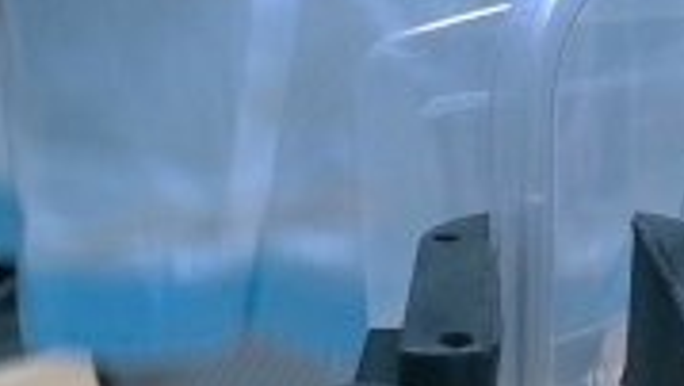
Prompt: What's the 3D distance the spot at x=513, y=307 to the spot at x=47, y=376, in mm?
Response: around 492mm

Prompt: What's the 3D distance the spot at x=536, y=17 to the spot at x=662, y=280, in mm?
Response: around 31mm

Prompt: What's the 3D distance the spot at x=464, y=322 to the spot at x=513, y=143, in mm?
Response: around 21mm

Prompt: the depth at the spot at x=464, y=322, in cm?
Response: around 8.0cm

